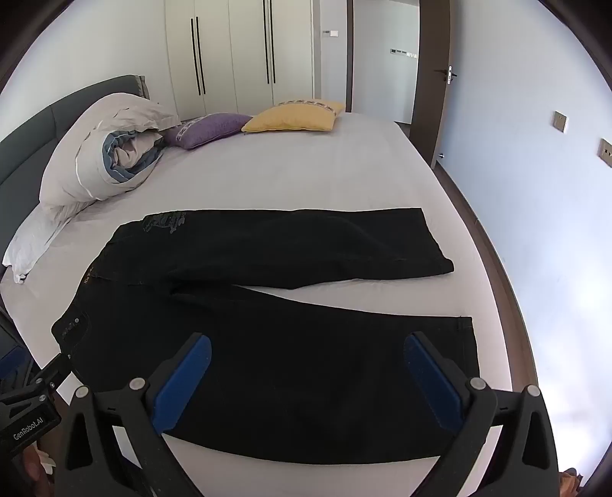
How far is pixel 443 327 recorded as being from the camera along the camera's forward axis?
11.41 inches

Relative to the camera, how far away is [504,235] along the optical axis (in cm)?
107.0

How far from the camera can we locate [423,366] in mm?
91

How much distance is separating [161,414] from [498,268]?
1.683m

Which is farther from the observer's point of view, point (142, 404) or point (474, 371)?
point (474, 371)

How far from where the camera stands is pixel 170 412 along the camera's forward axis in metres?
0.067

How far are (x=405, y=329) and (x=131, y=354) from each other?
16.44 inches

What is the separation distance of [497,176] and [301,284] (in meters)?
1.613

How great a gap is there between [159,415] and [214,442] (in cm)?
23.4

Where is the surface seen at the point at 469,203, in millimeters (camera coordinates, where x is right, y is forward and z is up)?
(1323, 1481, 466)

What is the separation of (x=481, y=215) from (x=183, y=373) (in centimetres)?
188.2

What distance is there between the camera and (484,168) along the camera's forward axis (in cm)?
122.7

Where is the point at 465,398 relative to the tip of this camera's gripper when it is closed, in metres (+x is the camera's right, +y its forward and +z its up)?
(0.058, -0.070, -0.013)

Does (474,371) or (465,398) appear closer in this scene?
(465,398)

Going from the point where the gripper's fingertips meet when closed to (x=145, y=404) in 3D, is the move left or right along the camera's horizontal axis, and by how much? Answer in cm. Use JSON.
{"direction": "left", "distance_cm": 5.8}

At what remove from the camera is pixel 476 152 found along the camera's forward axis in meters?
1.289

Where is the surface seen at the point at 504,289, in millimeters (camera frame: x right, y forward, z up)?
(1238, 1045, -163)

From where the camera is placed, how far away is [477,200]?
1.372 m

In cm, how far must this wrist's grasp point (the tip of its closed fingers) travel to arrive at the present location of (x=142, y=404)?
9.3

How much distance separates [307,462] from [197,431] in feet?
0.469

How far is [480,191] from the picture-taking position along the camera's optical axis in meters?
1.324

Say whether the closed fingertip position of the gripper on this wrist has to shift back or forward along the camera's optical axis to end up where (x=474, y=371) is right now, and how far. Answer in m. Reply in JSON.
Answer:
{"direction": "forward", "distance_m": 0.105}

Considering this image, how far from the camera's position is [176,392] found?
7.5 cm

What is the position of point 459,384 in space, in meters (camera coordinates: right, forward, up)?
(0.060, 0.067, -0.047)
